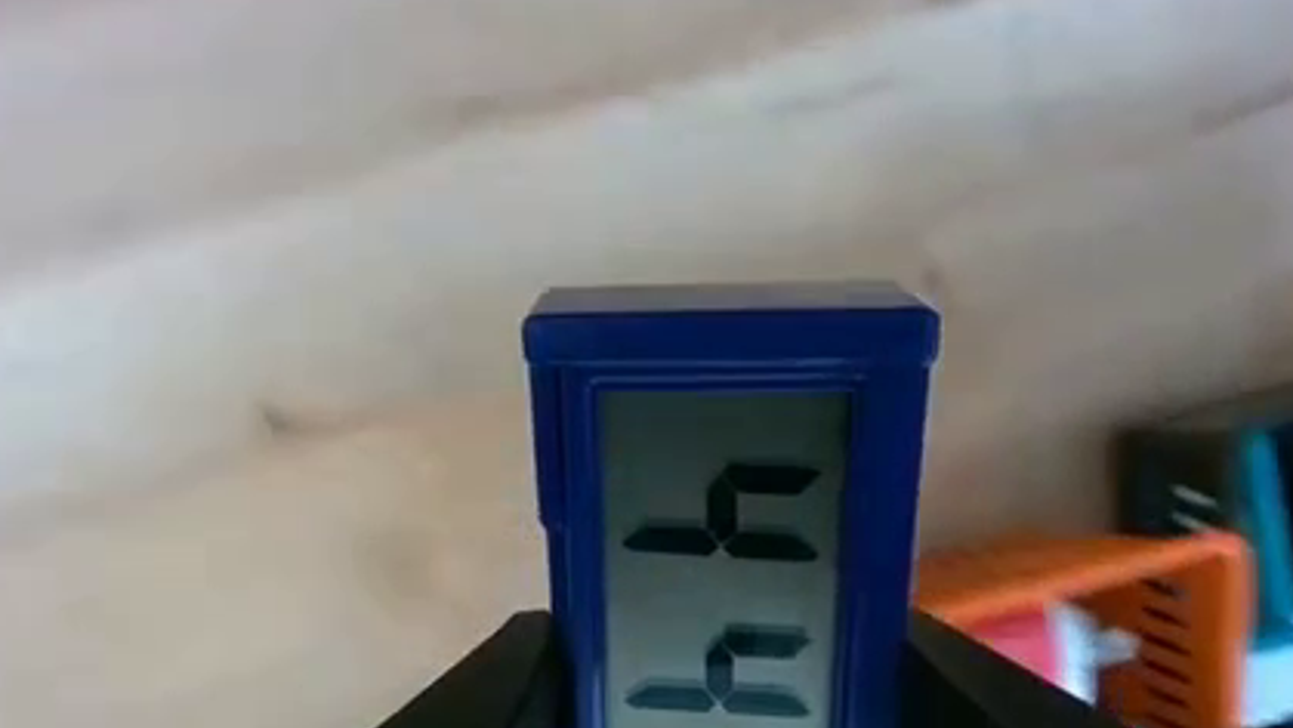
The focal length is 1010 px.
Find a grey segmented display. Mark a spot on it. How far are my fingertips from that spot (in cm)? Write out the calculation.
Where the fingertips would meet: pixel (742, 675), depth ≈ 10.9 cm
Grey segmented display: pixel (726, 599), depth ≈ 9.6 cm
Forward = object depth - fingertip depth = 9.6 - 10.9 = -1.3 cm
Right of the fingertips ≈ -0.3 cm
Down from the fingertips ≈ -0.9 cm
Total distance = sqrt(forward^2 + right^2 + down^2) = sqrt((-1.3)^2 + (-0.3)^2 + (-0.9)^2) = 1.6 cm
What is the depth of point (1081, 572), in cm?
21.1
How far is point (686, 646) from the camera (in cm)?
9.8
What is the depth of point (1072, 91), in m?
0.242
